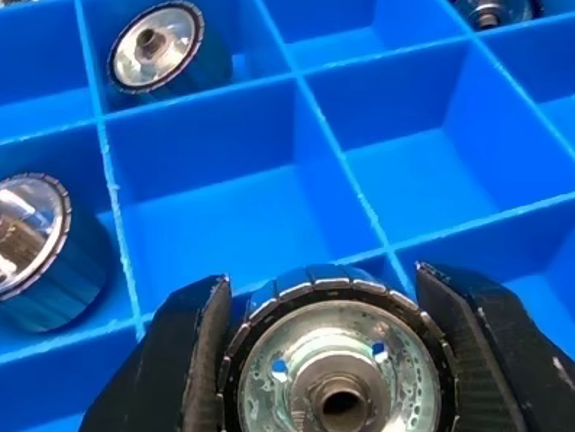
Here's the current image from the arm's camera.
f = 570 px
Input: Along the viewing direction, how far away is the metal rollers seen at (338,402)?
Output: About 3.7 inches.
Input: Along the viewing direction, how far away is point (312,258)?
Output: About 6.0 inches.
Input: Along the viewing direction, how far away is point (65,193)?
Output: About 5.2 inches.
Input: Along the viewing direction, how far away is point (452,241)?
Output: About 4.7 inches.
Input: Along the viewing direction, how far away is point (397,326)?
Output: About 3.7 inches.
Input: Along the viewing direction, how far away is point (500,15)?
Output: About 7.1 inches.
